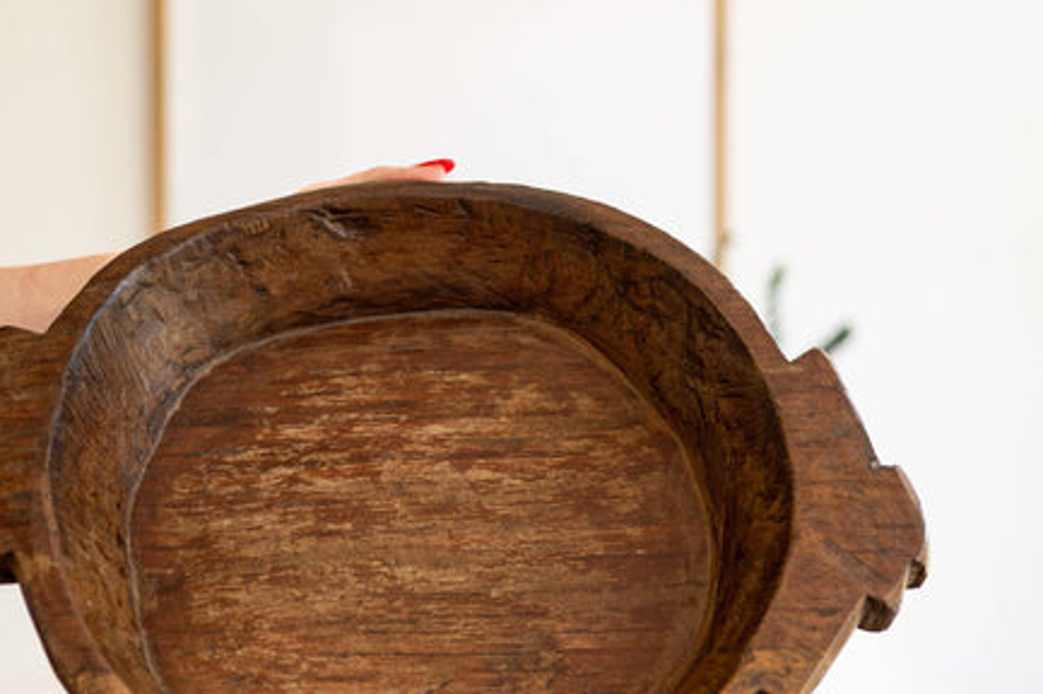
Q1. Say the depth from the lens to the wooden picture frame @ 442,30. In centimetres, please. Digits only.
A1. 233.1

